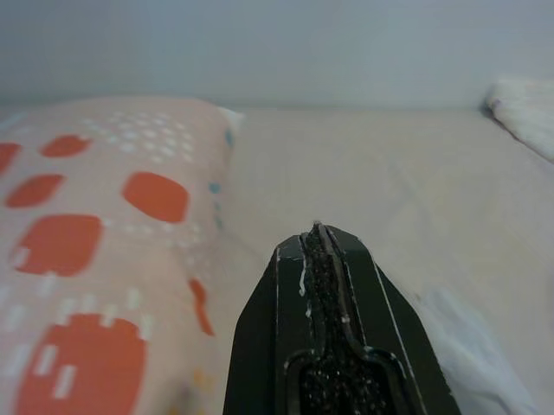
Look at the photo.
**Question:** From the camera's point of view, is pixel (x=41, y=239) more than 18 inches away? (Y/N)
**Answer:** N

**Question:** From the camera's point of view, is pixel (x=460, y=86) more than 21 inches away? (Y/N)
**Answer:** Y

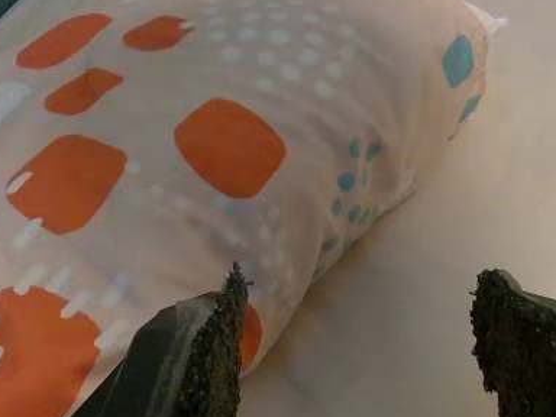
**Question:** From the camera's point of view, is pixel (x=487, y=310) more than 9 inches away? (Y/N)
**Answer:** N

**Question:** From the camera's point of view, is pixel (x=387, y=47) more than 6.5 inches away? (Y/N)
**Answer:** Y

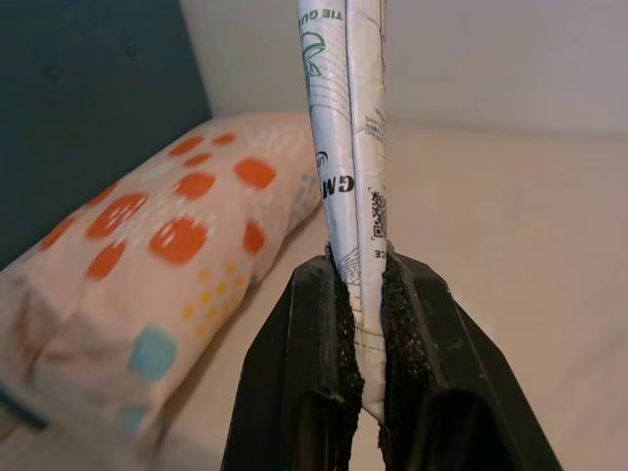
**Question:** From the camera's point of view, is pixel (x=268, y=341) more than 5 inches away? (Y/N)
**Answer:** N

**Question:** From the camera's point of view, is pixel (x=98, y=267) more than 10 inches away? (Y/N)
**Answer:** Y

